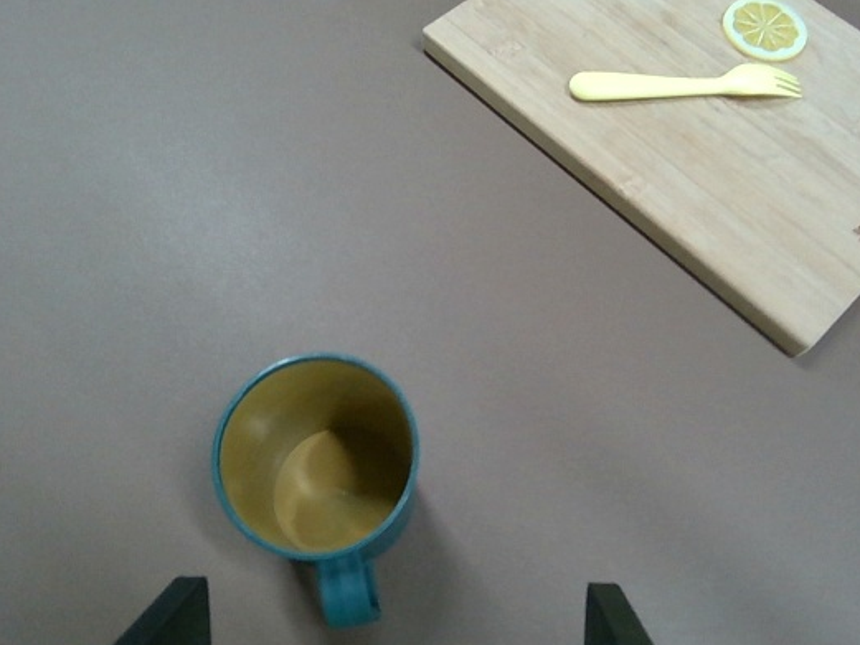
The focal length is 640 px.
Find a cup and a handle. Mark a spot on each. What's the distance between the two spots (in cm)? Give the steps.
Cup: at (319, 437), depth ≈ 34.8 cm
Handle: at (347, 578), depth ≈ 24.5 cm
Offset across the image ≈ 5.3 cm
Depth offset = 34.8 - 24.5 = 10.3 cm
Distance = sqrt(offset across the image^2 + depth offset^2) = sqrt(5.3^2 + 10.3^2) = 11.6 cm
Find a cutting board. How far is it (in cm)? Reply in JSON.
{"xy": [784, 202], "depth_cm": 39.9}
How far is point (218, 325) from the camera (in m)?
0.375
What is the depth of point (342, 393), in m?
0.303
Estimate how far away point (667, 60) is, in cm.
43.8
